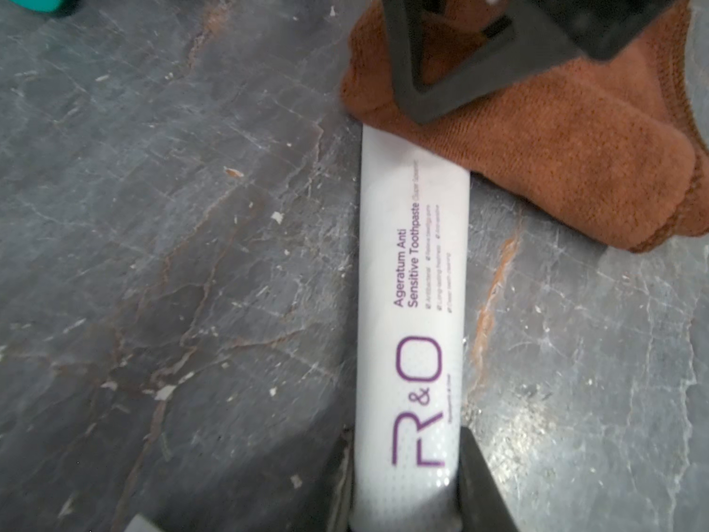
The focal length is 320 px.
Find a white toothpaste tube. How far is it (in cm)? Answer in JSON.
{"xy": [413, 230], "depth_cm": 10.7}
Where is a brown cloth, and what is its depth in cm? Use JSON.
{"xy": [586, 138], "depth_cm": 11.0}
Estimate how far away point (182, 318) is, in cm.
10.3
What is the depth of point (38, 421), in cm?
8.8
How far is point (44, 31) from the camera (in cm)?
12.9
